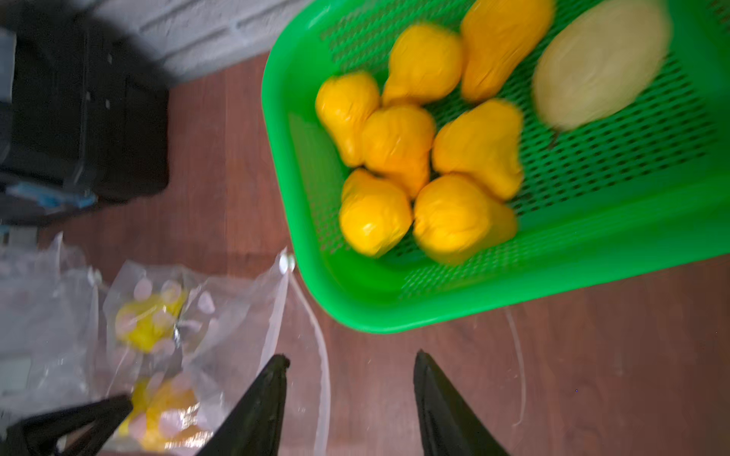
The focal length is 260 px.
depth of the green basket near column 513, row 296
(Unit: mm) about 153 millimeters
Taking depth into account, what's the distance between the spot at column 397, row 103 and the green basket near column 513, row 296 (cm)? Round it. about 19 centimeters
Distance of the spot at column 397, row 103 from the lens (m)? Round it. about 0.25 meters
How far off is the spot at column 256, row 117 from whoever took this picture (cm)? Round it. about 35 centimeters
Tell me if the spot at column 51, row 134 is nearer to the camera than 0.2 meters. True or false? false
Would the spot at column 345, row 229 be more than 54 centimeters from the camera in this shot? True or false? false
